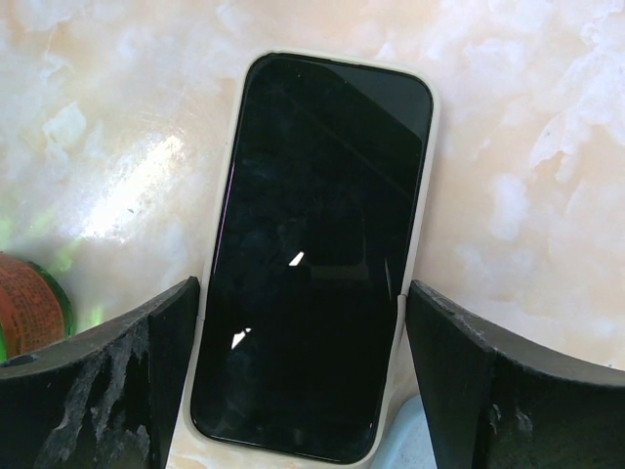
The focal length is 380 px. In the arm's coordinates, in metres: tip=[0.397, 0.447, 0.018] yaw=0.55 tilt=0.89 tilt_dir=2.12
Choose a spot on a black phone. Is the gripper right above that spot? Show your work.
Black phone: at (312, 244)
Going straight down, the gripper lands at: (302, 289)
Offset right in the image ≈ 0.004 m
Offset up in the image ≈ 0.018 m
Image right, in the arm's axes = (cos(yaw), sin(yaw)) = (cos(0.55), sin(0.55)) = (0.853, 0.523)
Image up, in the arm's axes = (-sin(yaw), cos(yaw)) = (-0.523, 0.853)
Move = offset right × image right + offset up × image up = 0.004 × (0.853, 0.523) + 0.018 × (-0.523, 0.853) = (-0.006, 0.017) m
New position = tip + move = (0.397, 0.447) + (-0.006, 0.017) = (0.391, 0.464) m
Distance to move = √((-0.006)² + 0.017²) = 0.018 m
Lined up (within 0.02 m)? 0.018 < 0.02, so yes
